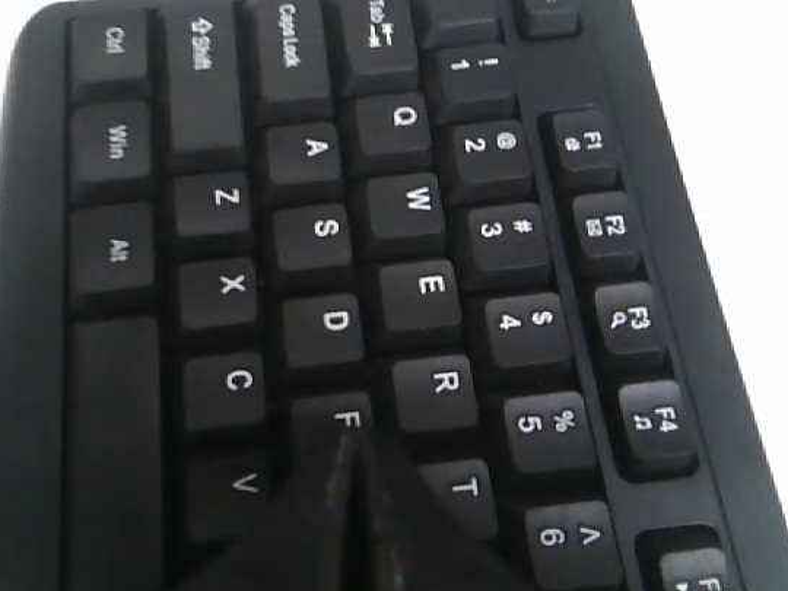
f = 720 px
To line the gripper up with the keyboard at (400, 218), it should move 1.0 centimeters right and 4.3 centimeters up.
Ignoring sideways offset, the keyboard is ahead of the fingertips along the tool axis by 3.8 centimeters.
